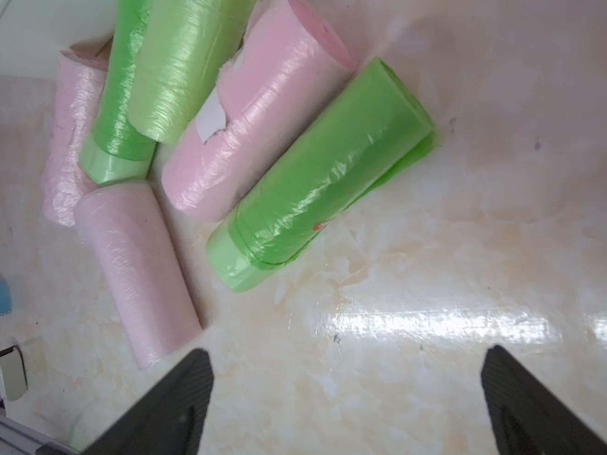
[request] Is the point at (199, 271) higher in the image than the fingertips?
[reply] Yes.
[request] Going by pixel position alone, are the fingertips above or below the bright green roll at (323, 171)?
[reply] Below.
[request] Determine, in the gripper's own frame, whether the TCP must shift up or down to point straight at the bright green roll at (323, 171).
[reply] Up.
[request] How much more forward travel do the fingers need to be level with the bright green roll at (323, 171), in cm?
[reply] Approximately 7.7 cm.
